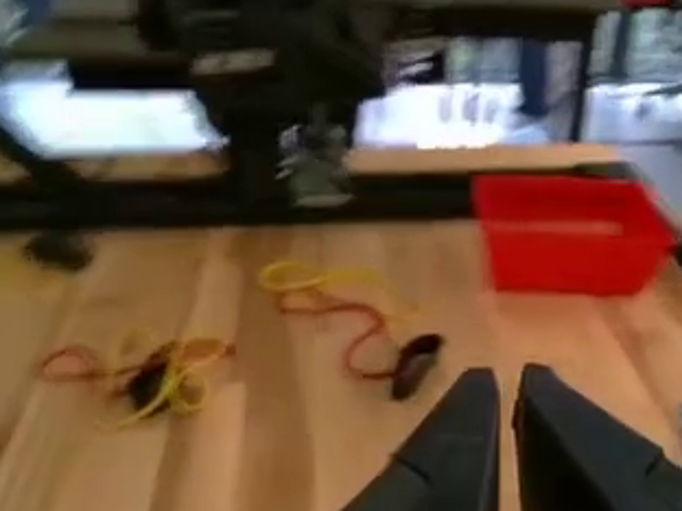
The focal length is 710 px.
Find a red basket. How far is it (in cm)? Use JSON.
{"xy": [575, 234], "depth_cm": 54.4}
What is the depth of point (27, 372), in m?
0.462
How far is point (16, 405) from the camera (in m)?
0.436
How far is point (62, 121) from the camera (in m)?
2.614
